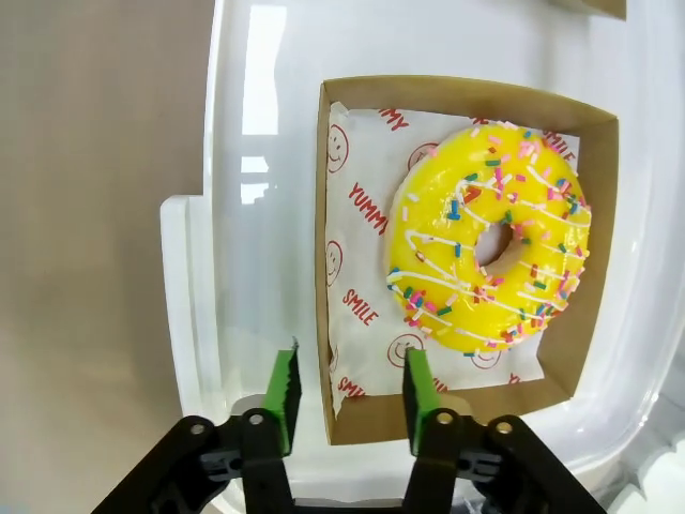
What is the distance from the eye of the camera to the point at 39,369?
165 mm

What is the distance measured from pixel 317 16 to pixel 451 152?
7.6 cm

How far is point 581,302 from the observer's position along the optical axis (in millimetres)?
161

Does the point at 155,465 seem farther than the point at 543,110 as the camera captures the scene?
No

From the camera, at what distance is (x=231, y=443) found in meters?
0.097

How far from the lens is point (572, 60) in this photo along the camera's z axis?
150 millimetres

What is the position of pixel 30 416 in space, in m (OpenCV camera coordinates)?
(-0.196, 0.094, 0.173)

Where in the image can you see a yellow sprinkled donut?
(487, 251)

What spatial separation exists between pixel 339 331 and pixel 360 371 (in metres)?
0.024

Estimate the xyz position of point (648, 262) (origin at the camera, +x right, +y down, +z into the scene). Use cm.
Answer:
(19.5, -0.2, 19.4)

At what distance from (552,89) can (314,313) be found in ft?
0.509

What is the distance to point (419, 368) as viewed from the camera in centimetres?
13.6

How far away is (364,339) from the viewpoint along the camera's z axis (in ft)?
0.569

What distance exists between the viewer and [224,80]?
0.130 metres

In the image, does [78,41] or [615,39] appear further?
[615,39]

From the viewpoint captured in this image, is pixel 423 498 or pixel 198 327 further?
pixel 198 327

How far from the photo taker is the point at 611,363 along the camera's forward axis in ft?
0.708

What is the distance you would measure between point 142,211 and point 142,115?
42mm
